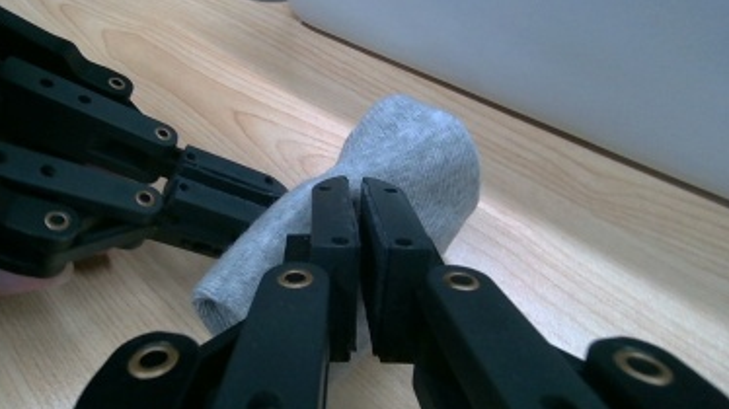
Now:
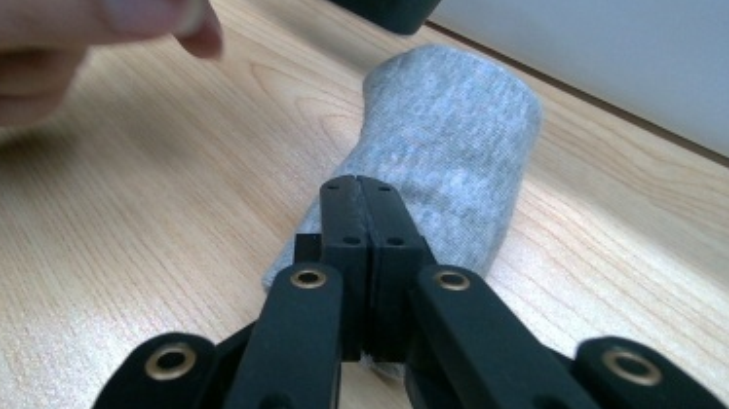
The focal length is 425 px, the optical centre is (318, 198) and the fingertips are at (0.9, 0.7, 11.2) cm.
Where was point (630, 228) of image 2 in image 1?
[575, 239]
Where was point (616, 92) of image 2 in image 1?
[557, 118]
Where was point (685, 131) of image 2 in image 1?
[617, 148]
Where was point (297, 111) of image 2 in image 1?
[278, 154]
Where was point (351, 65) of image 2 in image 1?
[324, 106]
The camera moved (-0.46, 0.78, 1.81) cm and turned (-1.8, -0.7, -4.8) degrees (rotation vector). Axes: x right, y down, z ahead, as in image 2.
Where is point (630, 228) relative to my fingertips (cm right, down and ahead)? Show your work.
Same point in image 1: (575, 239)
Lens distortion: small
With the camera's turn undone = (575, 239) rotated by (1.8, 0.7, 4.8) degrees = (577, 247)
Disparity in x = 577 − 630 = -53 px
Pixels from centre = 577 − 318 = 259 px
Depth = (focal length × move right − pixels from centre × move ahead) / disparity = (425 × (-0.46) − 259 × 1.81) / (-53) = (-195.5 − 468.79) / (-53) = -664.29 / (-53) = 12.5 cm
Right of the camera = (x − centre x) × depth / focal length = (630 − 318) × 12.5 / 425 = 9.2 cm
Down from the camera = (y − centre y) × depth / focal length = (228 − 198) × 12.5 / 425 = 0.9 cm
Offset = (right, down, depth) − fingertips = (9.2, 0.9, 12.5) − (0.9, 0.7, 11.2) = (8.3, 0.2, 1.3) cm
Between the fingers? no
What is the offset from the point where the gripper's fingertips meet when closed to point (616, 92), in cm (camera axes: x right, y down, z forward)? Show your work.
Same point in image 1: (557, 118)
Lens distortion: small
With the camera's turn undone = (557, 118) rotated by (1.8, 0.7, 4.8) degrees = (572, 124)
Disparity in x = 572 − 616 = -44 px
Pixels from centre = 572 − 318 = 254 px
Depth = (focal length × move right − pixels from centre × move ahead) / disparity = (425 × (-0.46) − 254 × 1.81) / (-44) = (-195.5 − 459.74) / (-44) = -655.24 / (-44) = 14.9 cm
Right of the camera ≈ 10.6 cm
Down from the camera ≈ -3.8 cm
Offset = (right, down, depth) − fingertips = (10.6, -3.8, 14.9) − (0.9, 0.7, 11.2) = (9.7, -4.5, 3.7) cm
Between the fingers? no
